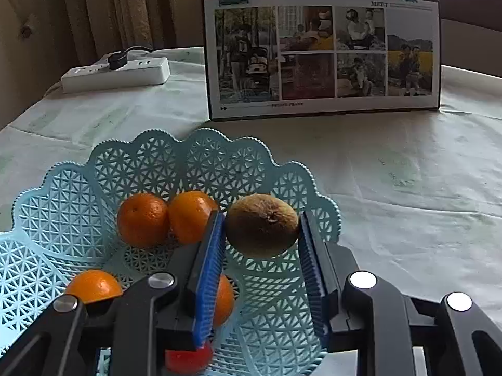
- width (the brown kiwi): 0.027 meters.
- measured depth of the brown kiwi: 0.109 meters.
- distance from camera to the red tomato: 0.128 meters.
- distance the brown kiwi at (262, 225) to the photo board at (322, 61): 0.277 meters.
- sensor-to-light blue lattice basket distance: 0.200 meters.
